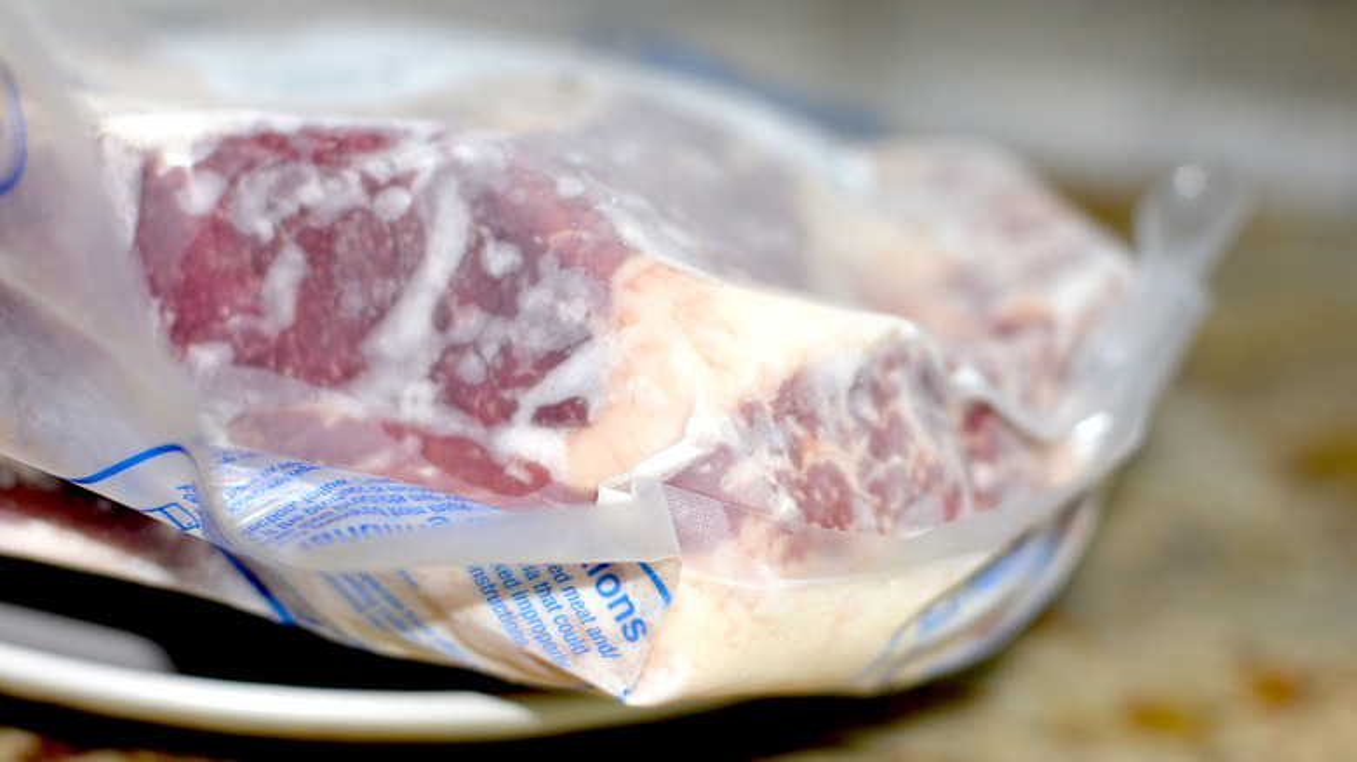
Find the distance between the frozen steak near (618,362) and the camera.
22.9 cm.

